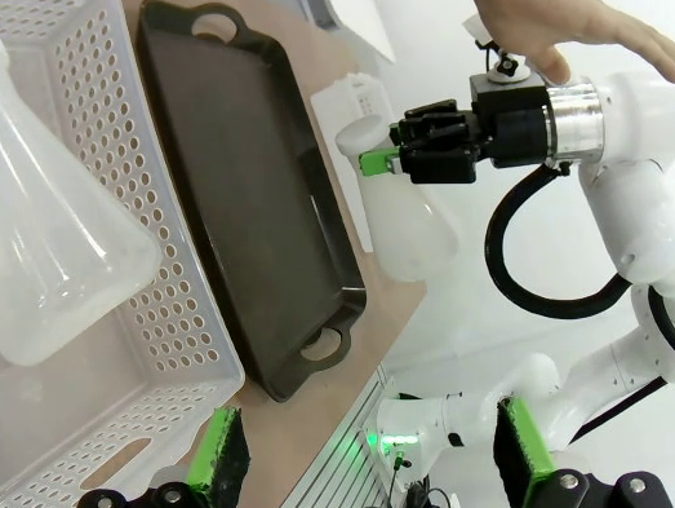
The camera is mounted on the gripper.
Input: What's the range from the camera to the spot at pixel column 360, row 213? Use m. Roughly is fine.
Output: Approximately 0.76 meters
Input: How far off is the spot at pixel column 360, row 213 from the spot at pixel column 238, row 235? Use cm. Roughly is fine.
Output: Approximately 34 centimeters
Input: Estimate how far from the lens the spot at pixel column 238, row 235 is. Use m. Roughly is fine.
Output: Approximately 0.45 meters
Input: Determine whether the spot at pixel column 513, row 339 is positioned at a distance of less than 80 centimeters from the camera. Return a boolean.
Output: False
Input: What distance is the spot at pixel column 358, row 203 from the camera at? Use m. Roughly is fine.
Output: Approximately 0.75 meters
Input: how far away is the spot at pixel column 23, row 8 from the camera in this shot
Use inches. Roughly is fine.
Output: Approximately 9 inches
